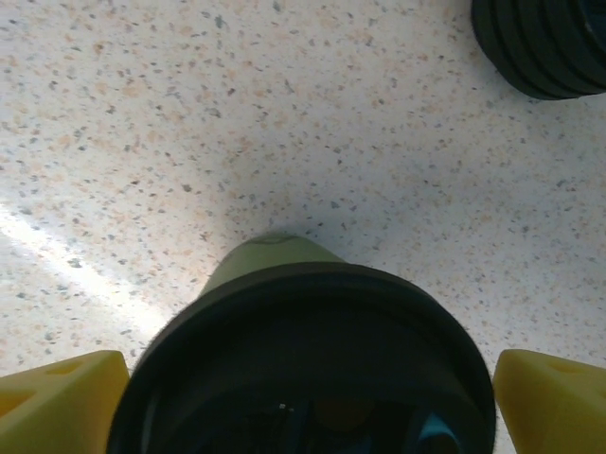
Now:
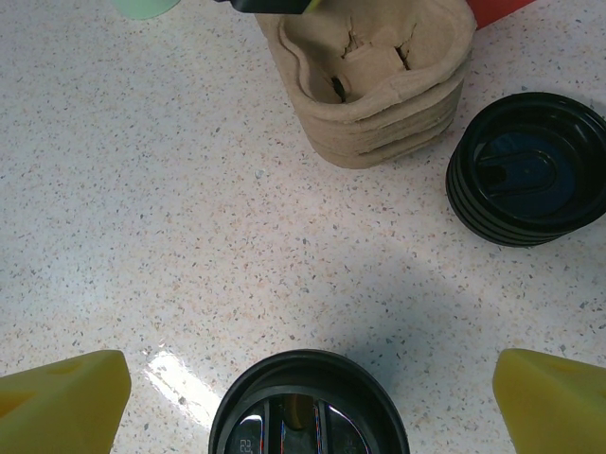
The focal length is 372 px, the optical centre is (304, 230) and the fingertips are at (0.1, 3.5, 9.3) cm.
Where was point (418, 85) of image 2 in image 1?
out of view
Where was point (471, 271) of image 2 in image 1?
[459, 122]
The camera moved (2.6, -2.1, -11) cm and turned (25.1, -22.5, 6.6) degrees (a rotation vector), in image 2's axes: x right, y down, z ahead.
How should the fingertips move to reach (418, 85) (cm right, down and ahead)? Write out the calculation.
Match in image 1: out of view, so can't triangulate
Depth ≈ 18.7 cm
Right of the camera = (x - centre x) * depth / focal length = (418 - 304) * 18.7 / 372 = 5.7 cm
Down from the camera = (y - centre y) * depth / focal length = (85 - 230) * 18.7 / 372 = -7.3 cm
From the fingertips = (right, down, depth) - fingertips = (5.7, -7.3, 18.7) - (0.1, 3.5, 9.3) = (5.6, -10.8, 9.4) cm
If I closed now, would that point be between the fingertips? no
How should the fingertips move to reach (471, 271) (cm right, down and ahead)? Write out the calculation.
Match in image 1: (459, 122)
Lens distortion: small
Corrected for the turn = (459, 122) rotated by (-25.1, 22.5, -6.6) degrees = (656, 252)
Parallax in x = 656 - 471 = 185 px
Pixels from centre = 656 - 304 = 352 px
Depth = (focal length * move right - pixels from centre * move ahead) / parallax = (372 * 2.6 - 352 * (-11)) / 185 = (967.2 - (-3872)) / 185 = 4839.2 / 185 = 26.2 cm
Right of the camera = (x - centre x) * depth / focal length = (471 - 304) * 26.2 / 372 = 11.8 cm
Down from the camera = (y - centre y) * depth / focal length = (271 - 230) * 26.2 / 372 = 2.9 cm
From the fingertips = (right, down, depth) - fingertips = (11.8, 2.9, 26.2) - (0.1, 3.5, 9.3) = (11.7, -0.6, 16.9) cm
If I closed now, would that point be between the fingertips? no
